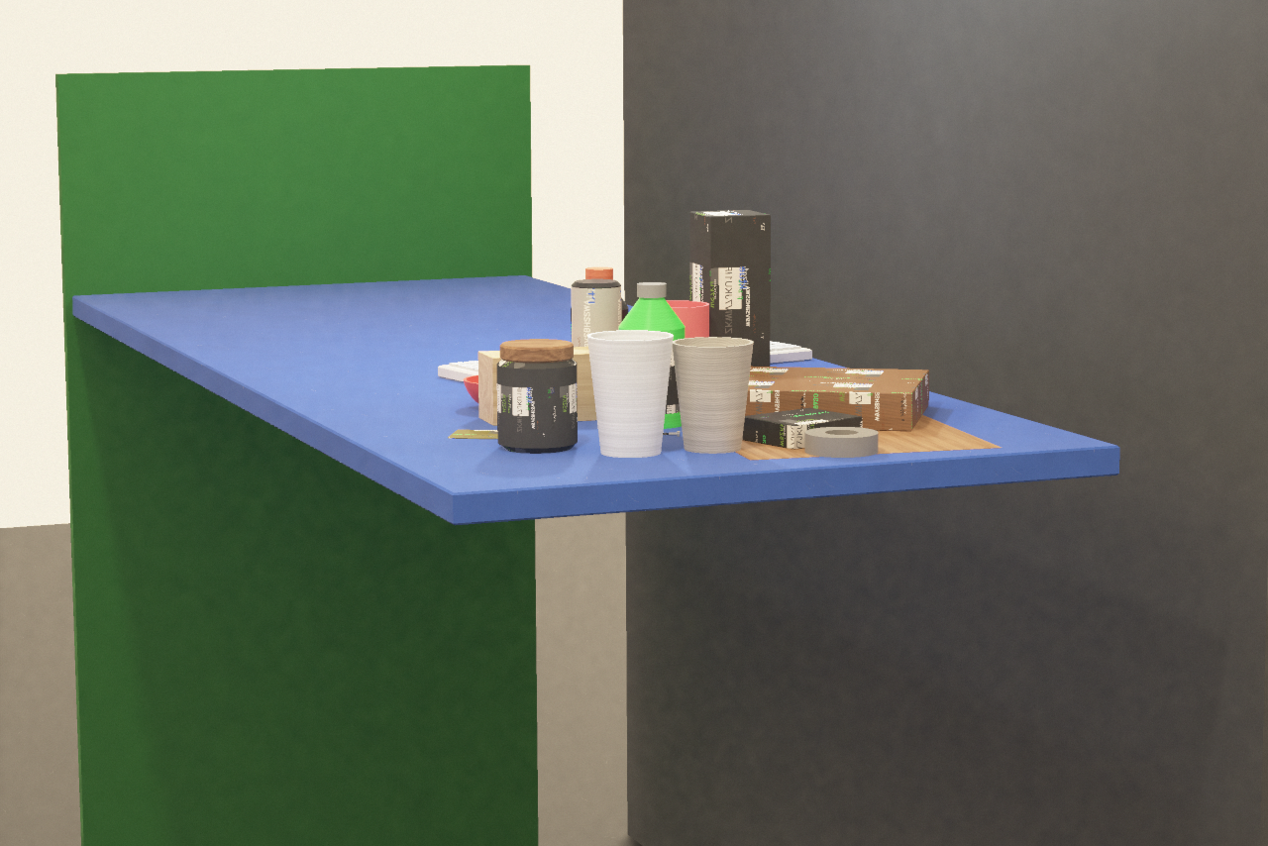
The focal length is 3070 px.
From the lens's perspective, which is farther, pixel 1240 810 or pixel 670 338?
pixel 1240 810

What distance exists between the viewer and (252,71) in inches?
173.54

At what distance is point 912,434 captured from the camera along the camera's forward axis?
10.057 ft

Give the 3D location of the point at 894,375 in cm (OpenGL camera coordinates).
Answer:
(27.2, 4.9, -320.5)

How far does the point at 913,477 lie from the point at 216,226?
1771mm

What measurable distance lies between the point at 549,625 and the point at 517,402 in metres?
3.392

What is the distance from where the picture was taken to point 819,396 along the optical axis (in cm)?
309.5

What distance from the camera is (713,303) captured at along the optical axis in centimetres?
329.1

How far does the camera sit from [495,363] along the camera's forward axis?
3127 mm

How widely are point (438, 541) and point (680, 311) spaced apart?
4.763ft

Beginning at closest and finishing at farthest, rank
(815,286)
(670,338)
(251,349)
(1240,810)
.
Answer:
(670,338) < (1240,810) < (251,349) < (815,286)

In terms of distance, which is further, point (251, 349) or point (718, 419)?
point (251, 349)

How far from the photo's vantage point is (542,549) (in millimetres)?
7125

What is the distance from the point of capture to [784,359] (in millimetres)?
3601

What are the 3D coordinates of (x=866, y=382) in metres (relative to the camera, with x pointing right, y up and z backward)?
(0.239, 0.041, -3.154)

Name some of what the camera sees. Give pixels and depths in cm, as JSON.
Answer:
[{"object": "box", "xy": [733, 274], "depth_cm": 329.3}]

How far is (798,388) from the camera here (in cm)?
311.4

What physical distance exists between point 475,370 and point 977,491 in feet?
2.075
